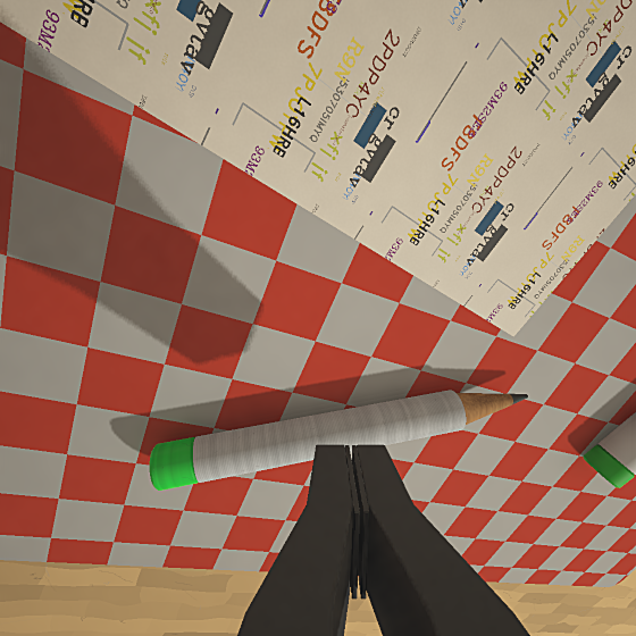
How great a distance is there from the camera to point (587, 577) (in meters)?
0.25

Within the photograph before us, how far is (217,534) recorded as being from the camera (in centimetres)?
16.2

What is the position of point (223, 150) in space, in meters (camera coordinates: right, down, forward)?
(-0.026, -0.045, 0.096)

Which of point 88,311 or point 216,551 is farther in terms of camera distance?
point 216,551

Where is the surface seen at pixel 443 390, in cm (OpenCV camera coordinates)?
(5.3, 3.0, 14.9)

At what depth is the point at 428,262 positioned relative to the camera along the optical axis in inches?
4.80

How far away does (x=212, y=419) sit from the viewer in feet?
0.44

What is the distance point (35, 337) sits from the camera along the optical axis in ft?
0.36

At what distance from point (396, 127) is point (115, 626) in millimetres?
254

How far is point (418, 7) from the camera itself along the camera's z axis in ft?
0.30

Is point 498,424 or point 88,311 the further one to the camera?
point 498,424

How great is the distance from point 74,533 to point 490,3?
0.23 m

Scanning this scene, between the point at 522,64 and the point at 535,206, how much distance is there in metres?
0.04

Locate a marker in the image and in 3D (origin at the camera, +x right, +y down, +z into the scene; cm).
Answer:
[315,429], at (-0.1, 4.1, 13.0)

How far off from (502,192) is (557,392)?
0.332ft

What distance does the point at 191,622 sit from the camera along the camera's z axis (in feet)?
0.62

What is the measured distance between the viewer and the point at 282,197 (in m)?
0.10
